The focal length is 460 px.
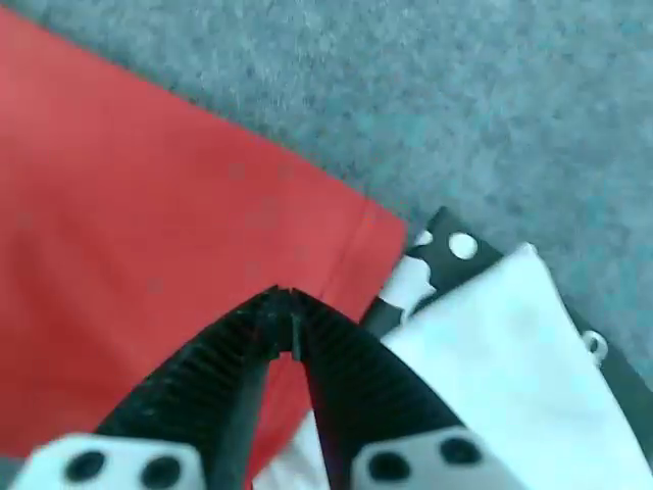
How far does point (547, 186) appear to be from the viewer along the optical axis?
0.202 m

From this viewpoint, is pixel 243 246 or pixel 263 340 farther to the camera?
pixel 243 246

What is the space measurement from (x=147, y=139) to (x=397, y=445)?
133 mm

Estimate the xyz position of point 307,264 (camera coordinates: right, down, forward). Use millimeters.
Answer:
(-5, 10, 176)

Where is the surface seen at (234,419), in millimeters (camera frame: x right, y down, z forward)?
(-16, 34, 89)

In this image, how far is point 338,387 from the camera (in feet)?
0.314

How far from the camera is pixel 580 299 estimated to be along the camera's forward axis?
217 mm

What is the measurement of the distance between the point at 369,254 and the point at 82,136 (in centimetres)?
11.2

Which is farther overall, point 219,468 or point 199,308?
point 199,308

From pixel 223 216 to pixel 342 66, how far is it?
0.240 ft

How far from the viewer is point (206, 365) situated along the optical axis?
0.327 ft

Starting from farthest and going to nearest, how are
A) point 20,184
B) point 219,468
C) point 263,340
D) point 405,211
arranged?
point 405,211, point 20,184, point 263,340, point 219,468

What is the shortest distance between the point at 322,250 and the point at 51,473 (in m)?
0.117

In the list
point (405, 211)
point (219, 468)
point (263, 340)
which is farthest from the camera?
point (405, 211)

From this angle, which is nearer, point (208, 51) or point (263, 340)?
point (263, 340)

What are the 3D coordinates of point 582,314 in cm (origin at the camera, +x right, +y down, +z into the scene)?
(12.3, 3.6, 21.9)

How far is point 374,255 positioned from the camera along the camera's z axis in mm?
181

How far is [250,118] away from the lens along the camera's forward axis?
6.95 inches

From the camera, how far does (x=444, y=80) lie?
18.6 cm

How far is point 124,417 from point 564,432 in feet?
0.573

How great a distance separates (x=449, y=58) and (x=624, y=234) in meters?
0.116

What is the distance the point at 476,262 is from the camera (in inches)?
7.51

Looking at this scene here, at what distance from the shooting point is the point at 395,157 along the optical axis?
189mm
